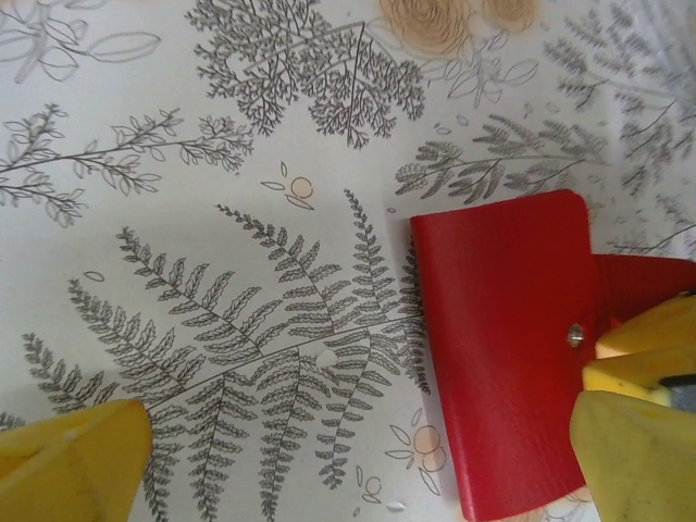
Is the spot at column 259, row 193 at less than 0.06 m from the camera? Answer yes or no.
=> No
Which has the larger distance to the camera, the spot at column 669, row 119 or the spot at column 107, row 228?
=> The spot at column 669, row 119 is the farther one.
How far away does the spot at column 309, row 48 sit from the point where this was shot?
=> It's 0.148 m away.
